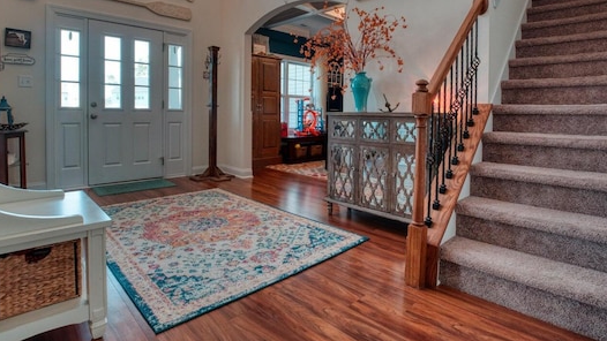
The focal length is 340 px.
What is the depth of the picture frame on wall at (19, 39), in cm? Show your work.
Opposite edges: (4, 38), (31, 38)
True size ≈ 30.2 cm
Size in the image = 31 - 4 = 27 px
Depth = focal length × true size / size in the image = 340 × 30.2 / 27 = 380.3 cm
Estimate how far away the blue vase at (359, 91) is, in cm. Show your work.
Opposite edges: (364, 71), (358, 111)
True size ≈ 37.7 cm
Size in the image = √((364 - 358)² + (111 - 71)²) = 40 px
Depth = focal length × true size / size in the image = 340 × 37.7 / 40 = 320.5 cm
